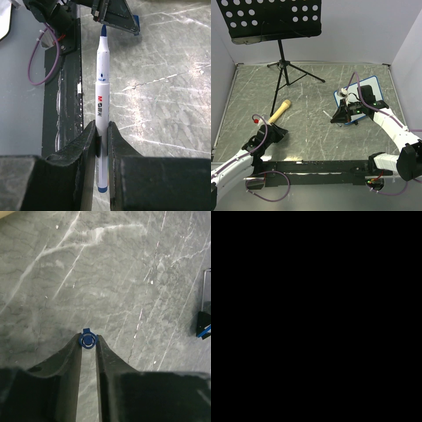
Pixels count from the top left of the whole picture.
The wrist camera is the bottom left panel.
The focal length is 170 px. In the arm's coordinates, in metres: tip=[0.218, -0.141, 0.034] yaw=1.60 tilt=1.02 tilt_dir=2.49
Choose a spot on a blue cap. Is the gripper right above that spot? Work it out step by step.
Blue cap: pixel (87, 339)
Spot straight below the gripper: (89, 338)
Gap right in the image ≈ -0.011 m
Gap up in the image ≈ 0.003 m
Image right, in the arm's axes = (cos(yaw), sin(yaw)) = (cos(1.60), sin(1.60)) = (-0.029, 1.000)
Image up, in the arm's axes = (-sin(yaw), cos(yaw)) = (-1.000, -0.029)
Move = gap right * image right + gap up * image up = -0.011 * (-0.029, 1.000) + 0.003 * (-1.000, -0.029) = (-0.003, -0.011) m
Goal = tip + move = (0.218, -0.141) + (-0.003, -0.011) = (0.215, -0.152) m
Distance to move = sqrt((-0.003)^2 + (-0.011)^2) = 0.011 m
Lined up (within 0.02 m)? 0.011 < 0.02, so yes
